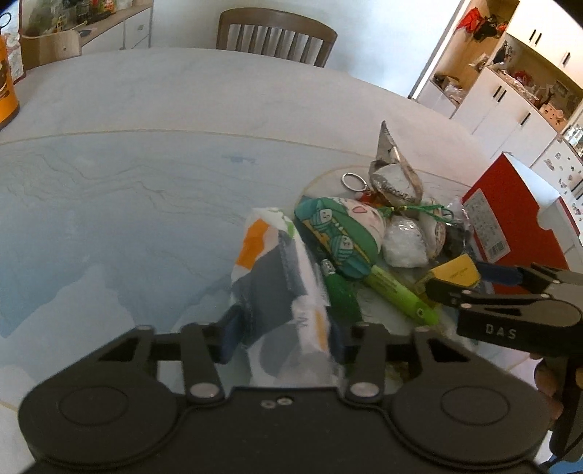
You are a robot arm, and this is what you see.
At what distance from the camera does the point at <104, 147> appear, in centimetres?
roughly 22.7 cm

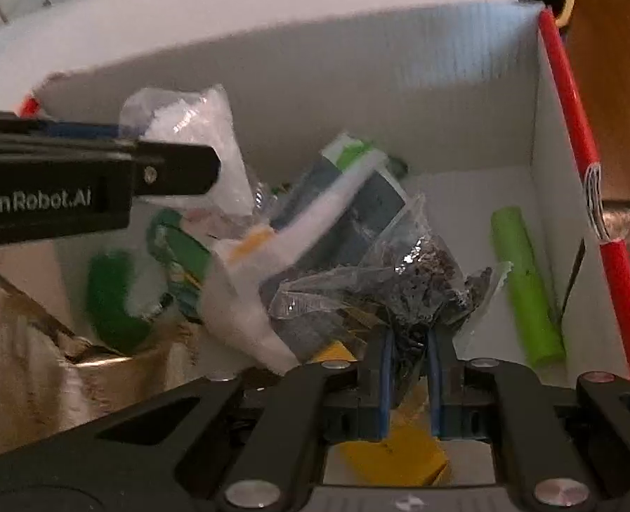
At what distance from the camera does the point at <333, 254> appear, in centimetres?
roughly 23.0 cm

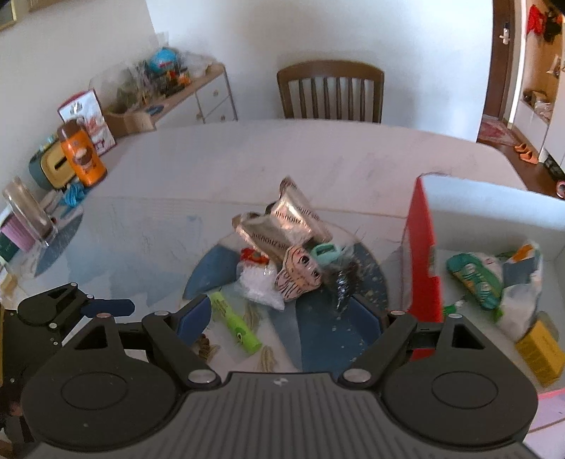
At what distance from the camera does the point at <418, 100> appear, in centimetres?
roughly 100.3 cm

